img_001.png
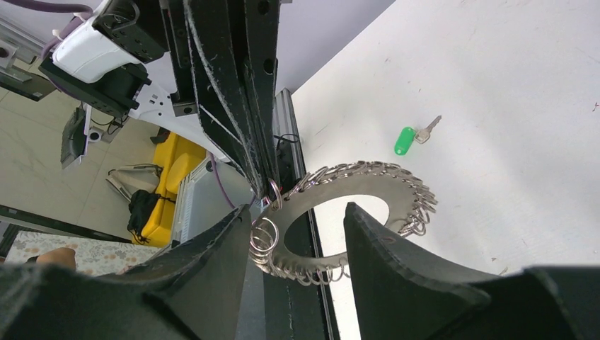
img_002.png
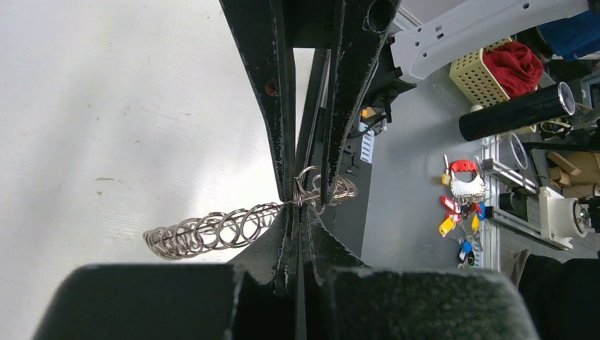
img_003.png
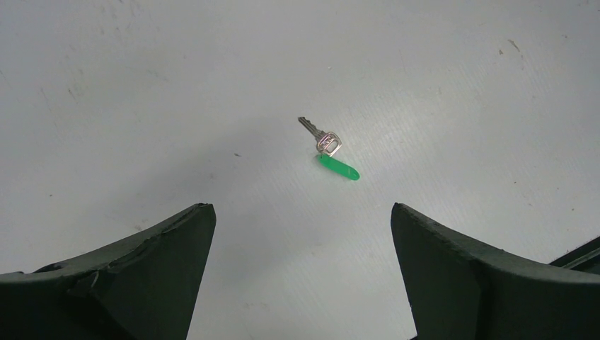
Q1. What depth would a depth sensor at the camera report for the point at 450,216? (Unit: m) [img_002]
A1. 0.67

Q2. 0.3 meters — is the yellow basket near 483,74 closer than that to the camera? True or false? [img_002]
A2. false

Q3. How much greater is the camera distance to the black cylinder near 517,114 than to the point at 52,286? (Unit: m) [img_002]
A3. 0.35

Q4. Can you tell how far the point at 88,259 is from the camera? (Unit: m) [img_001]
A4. 2.24

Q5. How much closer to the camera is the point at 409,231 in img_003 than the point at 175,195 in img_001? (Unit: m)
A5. 2.47

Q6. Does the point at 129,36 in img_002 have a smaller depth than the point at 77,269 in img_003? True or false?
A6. false

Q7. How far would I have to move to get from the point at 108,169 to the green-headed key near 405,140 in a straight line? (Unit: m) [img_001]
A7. 2.92

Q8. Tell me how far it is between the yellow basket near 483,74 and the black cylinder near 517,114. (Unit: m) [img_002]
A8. 0.13

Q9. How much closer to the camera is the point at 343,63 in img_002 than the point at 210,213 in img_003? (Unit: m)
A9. 0.05

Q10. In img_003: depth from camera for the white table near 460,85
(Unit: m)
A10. 0.33

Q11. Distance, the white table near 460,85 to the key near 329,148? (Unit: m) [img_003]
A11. 0.15

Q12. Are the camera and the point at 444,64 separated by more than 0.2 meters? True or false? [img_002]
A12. true

